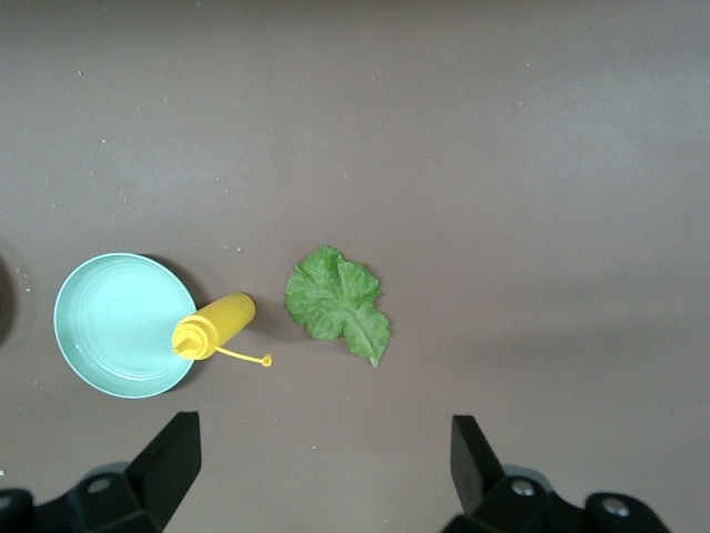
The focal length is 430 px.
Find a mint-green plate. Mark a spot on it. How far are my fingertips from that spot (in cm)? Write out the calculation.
Where the fingertips would meet: at (329, 424), depth ≈ 16.4 cm
Mint-green plate: at (119, 308), depth ≈ 58.0 cm
Forward = object depth − fingertip depth = 58.0 − 16.4 = 41.6 cm
Right of the fingertips ≈ -31.3 cm
Down from the fingertips ≈ -0.6 cm
Distance = √(forward² + right² + down²) = √(41.6² + (-31.3)² + (-0.6)²) = 52.1 cm
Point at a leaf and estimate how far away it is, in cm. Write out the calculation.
Position in the image: (331, 291)
Edge pixels: (291, 276), (388, 325)
Size in the image = √((388 − 291)² + (325 − 276)²) = 109 px
Real size ≈ 14.1 cm
Depth = focal length × real size / size in the image = 430 × 14.1 / 109 = 55.6 cm
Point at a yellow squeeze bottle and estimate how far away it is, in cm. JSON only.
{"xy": [201, 335], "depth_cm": 42.7}
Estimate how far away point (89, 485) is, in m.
0.10
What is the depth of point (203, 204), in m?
0.56
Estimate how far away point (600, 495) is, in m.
0.10
